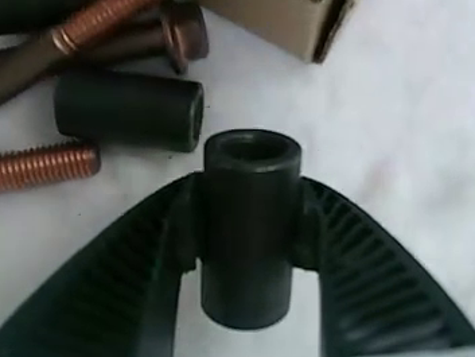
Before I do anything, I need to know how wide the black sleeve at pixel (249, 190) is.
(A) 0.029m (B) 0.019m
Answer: B
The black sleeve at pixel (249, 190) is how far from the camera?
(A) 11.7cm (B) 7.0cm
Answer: A
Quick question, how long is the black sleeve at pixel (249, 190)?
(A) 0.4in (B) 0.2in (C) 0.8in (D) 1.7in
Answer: D
